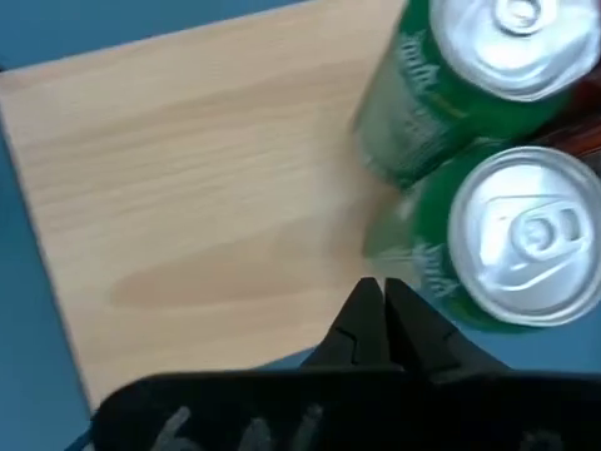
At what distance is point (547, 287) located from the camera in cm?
10.8

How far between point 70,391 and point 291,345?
0.146m

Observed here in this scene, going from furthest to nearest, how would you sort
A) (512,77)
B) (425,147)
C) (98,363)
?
(98,363), (425,147), (512,77)

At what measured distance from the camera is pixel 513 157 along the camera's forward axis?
114mm

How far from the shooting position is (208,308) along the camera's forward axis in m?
0.229

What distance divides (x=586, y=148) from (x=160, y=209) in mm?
211

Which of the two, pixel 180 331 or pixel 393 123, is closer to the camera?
pixel 393 123

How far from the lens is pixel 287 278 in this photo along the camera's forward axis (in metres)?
0.230

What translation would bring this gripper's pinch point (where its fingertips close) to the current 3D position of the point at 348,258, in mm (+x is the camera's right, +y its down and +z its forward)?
(5, 0, 124)

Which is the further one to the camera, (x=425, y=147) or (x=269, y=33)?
(x=269, y=33)

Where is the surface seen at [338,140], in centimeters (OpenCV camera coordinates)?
(2.3, -4.9, 23.6)

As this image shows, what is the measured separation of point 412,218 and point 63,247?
0.190m

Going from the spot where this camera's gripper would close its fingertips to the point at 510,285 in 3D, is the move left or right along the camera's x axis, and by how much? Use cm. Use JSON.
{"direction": "right", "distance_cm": 3.7}

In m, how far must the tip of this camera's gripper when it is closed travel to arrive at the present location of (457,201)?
0.036

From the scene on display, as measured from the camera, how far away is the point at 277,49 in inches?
9.40

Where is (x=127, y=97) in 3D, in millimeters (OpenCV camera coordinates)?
(-95, -71, 235)

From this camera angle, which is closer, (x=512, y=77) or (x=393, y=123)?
(x=512, y=77)

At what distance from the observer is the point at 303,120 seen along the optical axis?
236 mm

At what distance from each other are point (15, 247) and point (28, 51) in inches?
4.94

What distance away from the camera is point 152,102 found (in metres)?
0.235

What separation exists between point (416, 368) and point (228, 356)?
0.579ft

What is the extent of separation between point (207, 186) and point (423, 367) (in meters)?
0.190

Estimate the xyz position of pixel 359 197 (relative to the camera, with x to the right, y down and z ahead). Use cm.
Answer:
(3.5, -1.6, 23.3)

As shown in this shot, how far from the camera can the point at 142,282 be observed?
0.753 feet

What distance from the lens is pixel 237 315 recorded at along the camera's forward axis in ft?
0.750

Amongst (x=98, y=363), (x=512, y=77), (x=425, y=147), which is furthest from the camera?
(x=98, y=363)

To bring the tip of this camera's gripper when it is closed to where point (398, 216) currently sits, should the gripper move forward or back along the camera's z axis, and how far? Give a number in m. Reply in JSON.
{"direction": "forward", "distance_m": 0.054}
